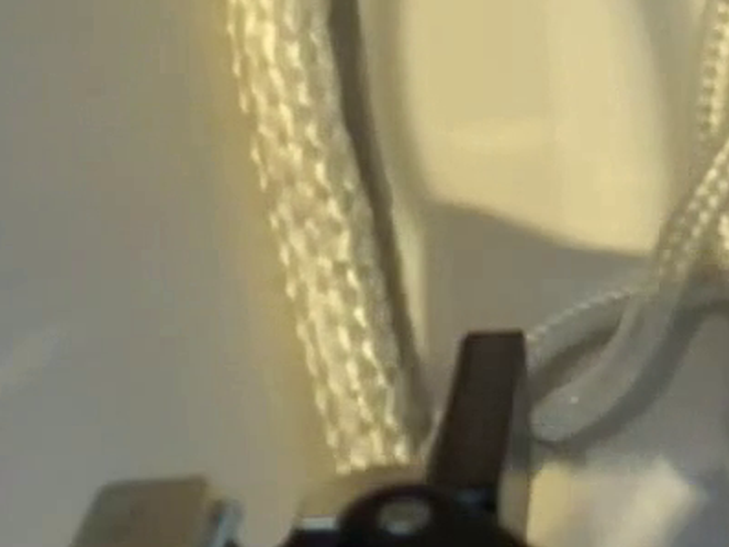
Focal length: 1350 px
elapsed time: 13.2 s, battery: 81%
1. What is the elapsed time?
13.2 s
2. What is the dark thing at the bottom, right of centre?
A gripper part, like a finger
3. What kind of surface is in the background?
A plain, pale, smooth surface
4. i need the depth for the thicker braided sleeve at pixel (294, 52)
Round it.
18 centimetres
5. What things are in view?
Braided cords and parts of a gripper
